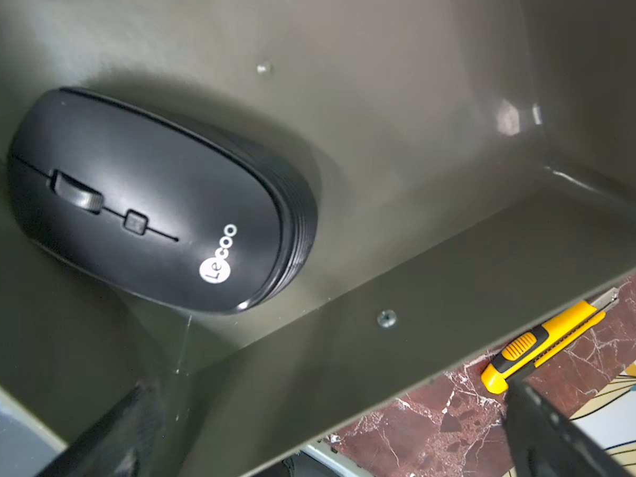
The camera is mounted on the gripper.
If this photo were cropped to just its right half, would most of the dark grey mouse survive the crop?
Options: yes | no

no

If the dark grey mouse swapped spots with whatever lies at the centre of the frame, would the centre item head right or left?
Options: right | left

left

